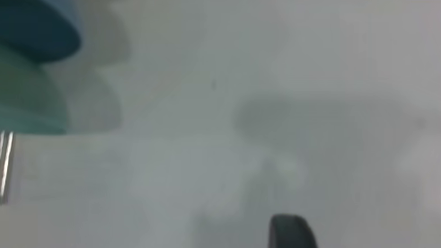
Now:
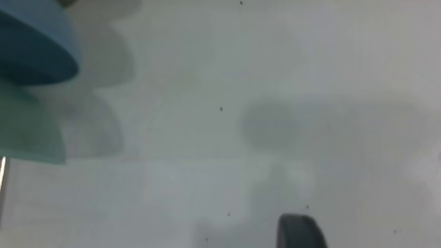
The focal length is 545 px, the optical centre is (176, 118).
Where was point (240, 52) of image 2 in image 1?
[232, 30]
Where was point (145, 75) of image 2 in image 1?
[143, 54]
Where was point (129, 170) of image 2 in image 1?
[130, 143]
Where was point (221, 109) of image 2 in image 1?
[215, 84]
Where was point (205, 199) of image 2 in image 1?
[202, 169]
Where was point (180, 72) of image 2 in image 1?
[176, 50]
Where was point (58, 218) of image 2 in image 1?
[63, 191]
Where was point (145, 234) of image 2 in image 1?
[146, 203]
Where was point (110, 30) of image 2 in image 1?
[108, 11]
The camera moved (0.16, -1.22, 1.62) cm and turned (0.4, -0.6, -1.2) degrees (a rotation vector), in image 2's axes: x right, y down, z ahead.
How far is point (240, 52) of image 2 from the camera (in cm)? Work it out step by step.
Match in image 1: (232, 30)
Lens distortion: small
Corrected for the turn = (232, 30) rotated by (-0.4, 0.6, 1.2) degrees = (240, 35)
Disparity in y = 35 - 52 = -17 px
Pixels from centre = 35 - 118 = -83 px
Depth = (focal length × move down - pixels from centre × move ahead) / disparity = (545 × (-1.22) - (-83) × 1.62) / (-17) = (-664.9 - (-134.46)) / (-17) = -530.44 / (-17) = 31.2 cm
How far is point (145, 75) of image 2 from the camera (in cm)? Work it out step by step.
Match in image 1: (143, 54)
Lens distortion: small
Corrected for the turn = (143, 54) rotated by (-0.4, 0.6, 1.2) degrees = (150, 57)
Disparity in y = 57 - 75 = -18 px
Pixels from centre = 57 - 118 = -61 px
Depth = (focal length × move down - pixels from centre × move ahead) / disparity = (545 × (-1.22) - (-61) × 1.62) / (-18) = (-664.9 - (-98.82)) / (-18) = -566.08 / (-18) = 31.4 cm
